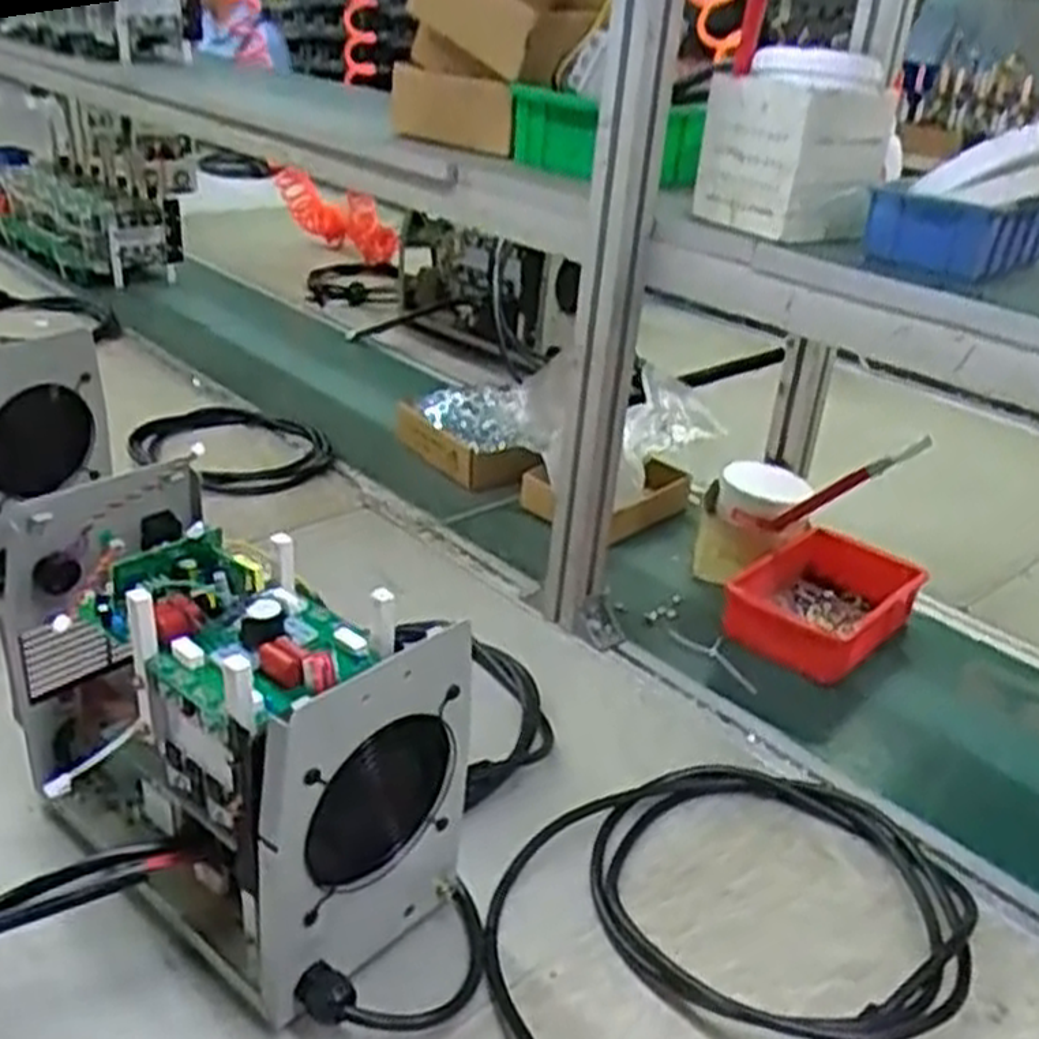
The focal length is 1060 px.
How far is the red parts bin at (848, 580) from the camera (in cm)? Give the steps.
Edges: (747, 567), (893, 636)
Physical size: about 16.2 cm
Apparent size = sqrt((893 - 747)^2 + (636 - 567)^2) = 161 px
Distance = focal length * physical size / apparent size = 1060 * 16.2 / 161 = 106.7 cm
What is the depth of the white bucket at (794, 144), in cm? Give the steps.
Edges: (700, 147), (888, 147)
Physical size: about 14.5 cm
Apparent size = 888 - 700 = 188 px
Distance = focal length * physical size / apparent size = 1060 * 14.5 / 188 = 81.8 cm
